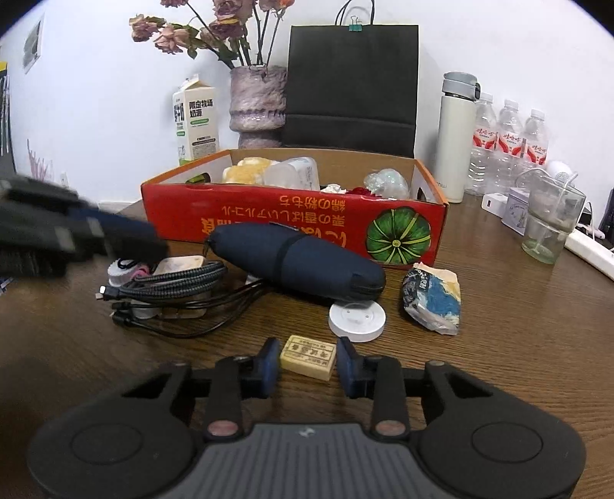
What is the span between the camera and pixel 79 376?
0.148 m

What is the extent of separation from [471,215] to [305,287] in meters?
0.356

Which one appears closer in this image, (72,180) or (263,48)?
(263,48)

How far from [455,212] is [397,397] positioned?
42.9cm

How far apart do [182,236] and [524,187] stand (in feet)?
2.079

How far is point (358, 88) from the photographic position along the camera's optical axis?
431mm

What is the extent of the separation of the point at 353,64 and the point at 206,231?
40.4cm

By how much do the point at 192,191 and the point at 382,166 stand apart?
0.292m

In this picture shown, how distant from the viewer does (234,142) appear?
0.652 metres

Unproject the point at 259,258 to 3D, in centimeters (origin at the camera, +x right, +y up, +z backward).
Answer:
(-3.5, 1.3, -20.2)

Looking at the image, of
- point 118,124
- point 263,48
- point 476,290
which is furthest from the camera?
point 118,124

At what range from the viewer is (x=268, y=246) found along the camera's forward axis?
0.660 feet

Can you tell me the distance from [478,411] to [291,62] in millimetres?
595

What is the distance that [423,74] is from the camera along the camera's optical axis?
1.484 ft

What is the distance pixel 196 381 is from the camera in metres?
0.085

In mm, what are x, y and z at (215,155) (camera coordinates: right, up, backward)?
(-154, 200, -424)

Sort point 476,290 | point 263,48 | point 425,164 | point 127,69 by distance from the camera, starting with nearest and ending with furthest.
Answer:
point 476,290 → point 263,48 → point 425,164 → point 127,69

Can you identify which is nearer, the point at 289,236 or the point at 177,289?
the point at 177,289

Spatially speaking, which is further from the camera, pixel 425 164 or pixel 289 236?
pixel 425 164

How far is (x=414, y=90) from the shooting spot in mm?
393

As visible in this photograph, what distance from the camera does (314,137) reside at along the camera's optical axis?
511 millimetres

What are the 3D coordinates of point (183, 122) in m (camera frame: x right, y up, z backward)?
(-0.251, 0.309, -0.472)

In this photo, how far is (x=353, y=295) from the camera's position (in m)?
0.190
